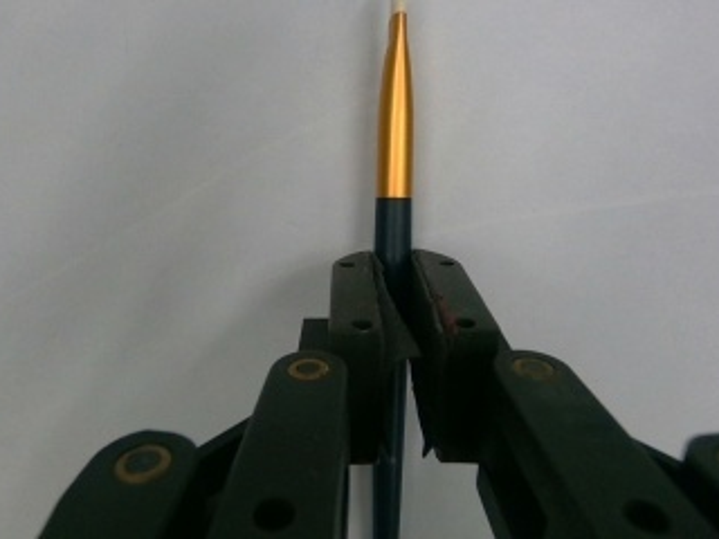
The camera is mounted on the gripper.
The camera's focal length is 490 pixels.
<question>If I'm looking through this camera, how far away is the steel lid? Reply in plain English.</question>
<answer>I don't see a steel lid.</answer>
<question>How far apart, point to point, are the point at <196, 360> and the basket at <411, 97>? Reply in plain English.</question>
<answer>I'd need a view that shows the basket, and this one doesn't.</answer>
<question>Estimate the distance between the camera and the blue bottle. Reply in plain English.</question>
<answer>I don't see the blue bottle anywhere in the frame.</answer>
<question>Does the point at <688, 250> fall at a range of less than 6.4 cm from the camera? (yes/no)</question>
<answer>no</answer>
